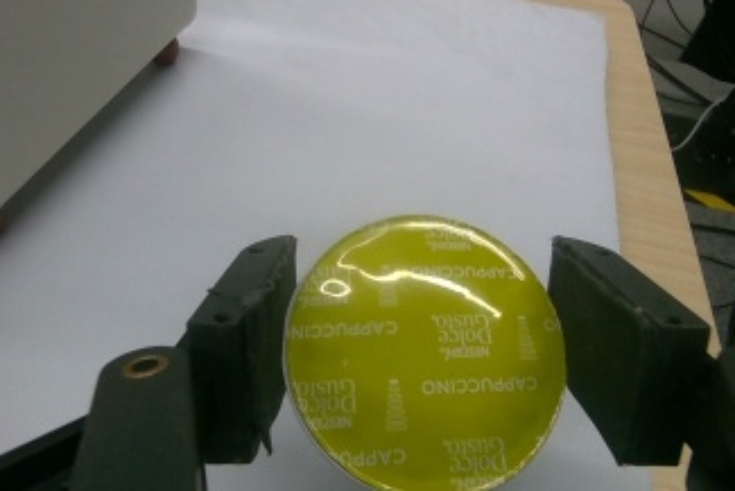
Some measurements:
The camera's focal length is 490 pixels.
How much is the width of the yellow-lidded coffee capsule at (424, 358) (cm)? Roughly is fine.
4 centimeters

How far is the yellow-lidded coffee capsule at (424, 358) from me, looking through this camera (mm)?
73 millimeters

